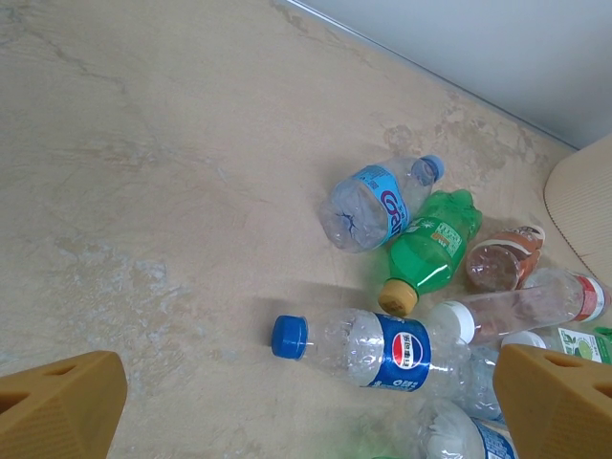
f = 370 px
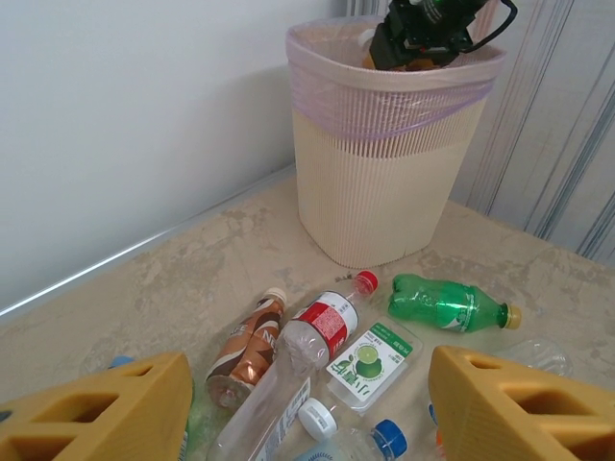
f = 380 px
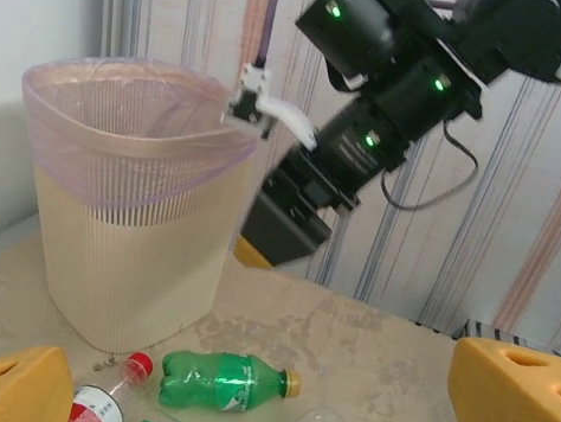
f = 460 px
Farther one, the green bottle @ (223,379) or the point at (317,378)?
The point at (317,378) is deeper.
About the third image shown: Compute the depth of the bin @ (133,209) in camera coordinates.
It's roughly 0.46 meters from the lens.
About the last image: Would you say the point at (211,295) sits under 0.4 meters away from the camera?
No.
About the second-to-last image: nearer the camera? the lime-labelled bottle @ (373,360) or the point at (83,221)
the lime-labelled bottle @ (373,360)
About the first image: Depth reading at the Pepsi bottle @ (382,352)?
0.27 meters.
